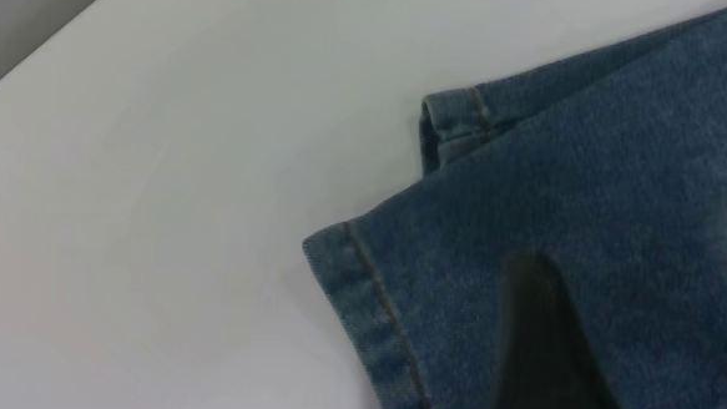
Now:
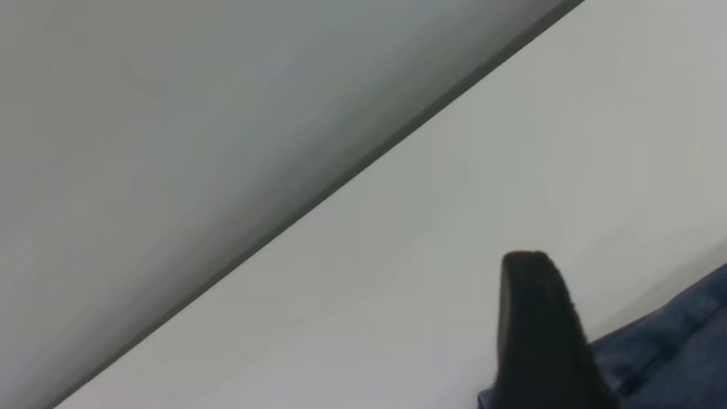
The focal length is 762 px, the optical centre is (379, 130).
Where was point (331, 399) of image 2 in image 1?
[314, 106]
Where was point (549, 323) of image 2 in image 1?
on the gripper
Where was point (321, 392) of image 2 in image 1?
[297, 94]
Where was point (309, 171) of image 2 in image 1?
out of view
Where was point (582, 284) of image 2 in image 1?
out of view
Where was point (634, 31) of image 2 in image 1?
out of view
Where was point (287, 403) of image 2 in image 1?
[241, 114]
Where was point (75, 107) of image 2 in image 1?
out of view
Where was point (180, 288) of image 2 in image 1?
out of view
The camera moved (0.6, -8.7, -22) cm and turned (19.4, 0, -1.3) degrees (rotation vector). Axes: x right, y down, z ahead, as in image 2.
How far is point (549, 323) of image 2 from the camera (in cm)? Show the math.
Match in image 1: it moves with the camera, so can't triangulate
Estimated depth ≈ 10.1 cm
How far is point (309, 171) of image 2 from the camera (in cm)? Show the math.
Match in image 1: out of view, so can't triangulate
Estimated depth ≈ 57.1 cm
